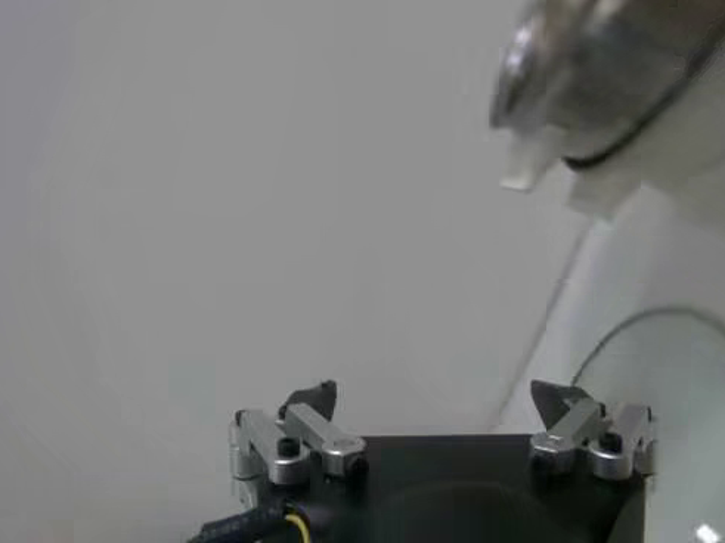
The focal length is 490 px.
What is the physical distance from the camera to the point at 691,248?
417 mm

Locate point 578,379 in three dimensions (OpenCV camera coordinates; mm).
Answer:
(246, 124, 530)

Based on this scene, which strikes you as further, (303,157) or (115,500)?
(115,500)

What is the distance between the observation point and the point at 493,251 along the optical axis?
2.237 ft

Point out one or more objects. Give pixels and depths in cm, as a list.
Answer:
- steamer (671, 90): 24.5 cm
- lid (685, 400): 35.3 cm

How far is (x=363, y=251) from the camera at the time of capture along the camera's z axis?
0.700 m

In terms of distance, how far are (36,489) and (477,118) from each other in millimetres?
894

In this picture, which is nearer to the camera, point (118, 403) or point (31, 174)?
point (31, 174)

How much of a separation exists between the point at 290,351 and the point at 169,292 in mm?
197

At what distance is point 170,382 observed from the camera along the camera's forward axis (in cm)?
76.6

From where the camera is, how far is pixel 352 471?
6.23 inches

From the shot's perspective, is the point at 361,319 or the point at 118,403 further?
the point at 118,403

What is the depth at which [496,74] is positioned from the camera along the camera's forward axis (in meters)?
0.639

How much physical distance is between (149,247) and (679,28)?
0.692 metres

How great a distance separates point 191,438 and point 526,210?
0.616m

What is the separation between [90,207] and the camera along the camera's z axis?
0.728m

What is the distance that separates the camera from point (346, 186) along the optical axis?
2.255ft

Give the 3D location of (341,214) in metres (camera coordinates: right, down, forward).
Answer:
(-0.028, -0.080, 0.695)
